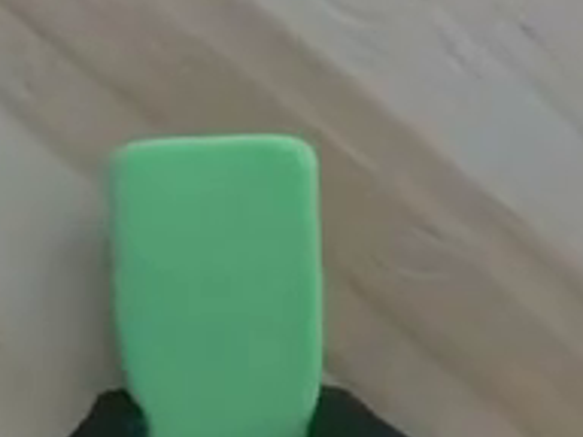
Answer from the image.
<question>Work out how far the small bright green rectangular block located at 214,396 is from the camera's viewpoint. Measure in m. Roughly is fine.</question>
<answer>Approximately 0.10 m</answer>
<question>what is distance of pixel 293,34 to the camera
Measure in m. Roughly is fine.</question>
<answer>Approximately 0.10 m</answer>
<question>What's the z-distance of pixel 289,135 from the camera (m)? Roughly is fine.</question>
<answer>Approximately 0.11 m</answer>
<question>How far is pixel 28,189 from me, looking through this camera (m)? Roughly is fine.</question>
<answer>Approximately 0.10 m</answer>
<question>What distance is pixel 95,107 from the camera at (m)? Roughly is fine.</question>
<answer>Approximately 0.10 m</answer>
